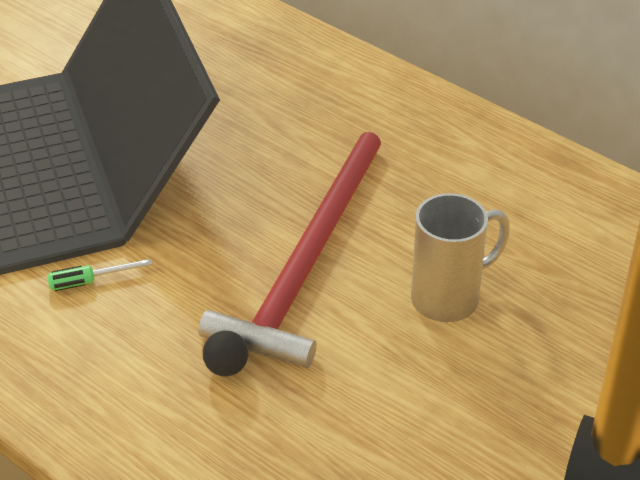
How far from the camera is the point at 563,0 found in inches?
68.75

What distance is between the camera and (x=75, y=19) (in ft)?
5.61

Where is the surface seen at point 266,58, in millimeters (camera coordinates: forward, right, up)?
(1648, -64, 218)

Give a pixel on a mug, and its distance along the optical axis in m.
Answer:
(450, 261), 1.274 m

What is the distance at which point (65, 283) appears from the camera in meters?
1.35

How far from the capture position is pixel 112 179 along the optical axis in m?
1.45

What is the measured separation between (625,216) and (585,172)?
78 millimetres

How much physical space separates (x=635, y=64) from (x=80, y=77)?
27.15 inches

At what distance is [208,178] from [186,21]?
0.30m

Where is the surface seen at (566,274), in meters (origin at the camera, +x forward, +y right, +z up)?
(1.378, 0.248, -0.035)

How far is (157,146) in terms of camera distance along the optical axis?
138.5 cm

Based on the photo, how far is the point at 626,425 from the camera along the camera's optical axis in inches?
36.03

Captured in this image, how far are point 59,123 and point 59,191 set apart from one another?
0.383 feet

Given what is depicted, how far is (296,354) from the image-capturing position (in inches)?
50.12

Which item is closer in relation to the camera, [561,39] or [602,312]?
[602,312]

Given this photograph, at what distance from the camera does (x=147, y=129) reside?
1.41 metres

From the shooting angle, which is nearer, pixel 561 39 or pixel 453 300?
pixel 453 300

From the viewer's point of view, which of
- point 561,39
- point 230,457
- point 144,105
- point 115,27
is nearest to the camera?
point 230,457

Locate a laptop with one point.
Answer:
(98, 135)
